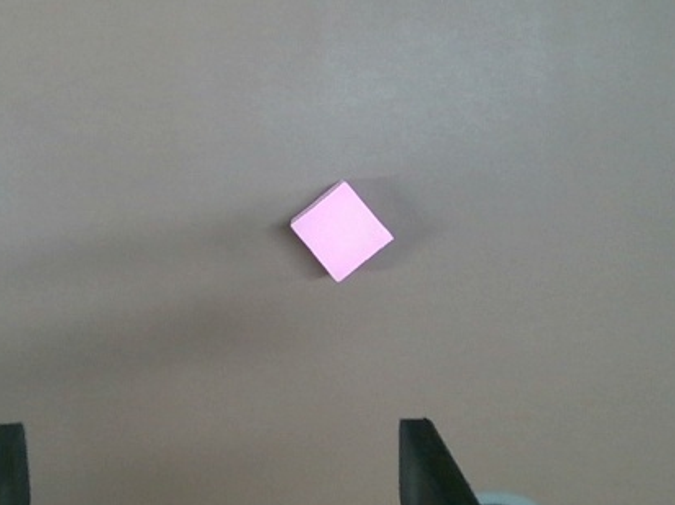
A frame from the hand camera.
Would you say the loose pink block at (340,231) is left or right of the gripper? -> right
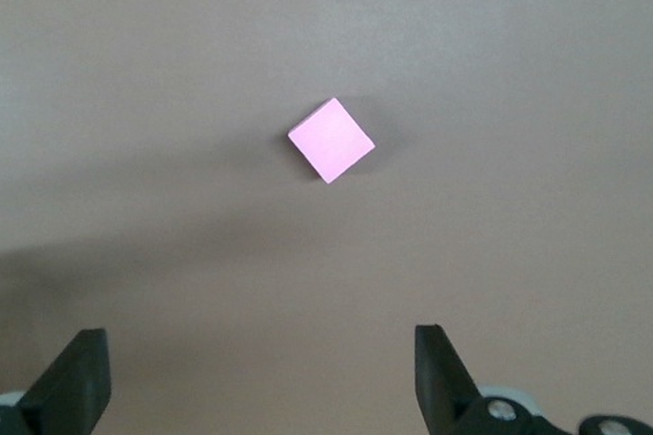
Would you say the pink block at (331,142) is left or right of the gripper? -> right
